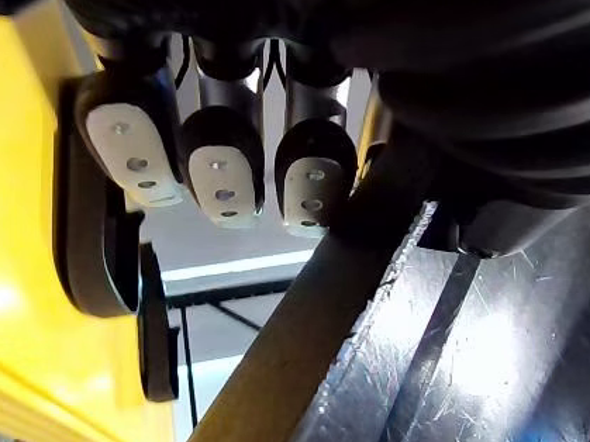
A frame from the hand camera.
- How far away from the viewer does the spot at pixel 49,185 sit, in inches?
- Roughly 14.6 in from the viewpoint.
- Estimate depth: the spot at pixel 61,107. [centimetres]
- Its depth is about 42.7 cm.
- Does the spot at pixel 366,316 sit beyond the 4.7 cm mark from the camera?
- Yes
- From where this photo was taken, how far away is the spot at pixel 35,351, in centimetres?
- Around 30.0 cm.
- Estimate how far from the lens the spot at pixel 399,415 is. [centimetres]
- Close to 11.3 cm.
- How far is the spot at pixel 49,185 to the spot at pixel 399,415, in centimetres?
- Around 35.4 cm.
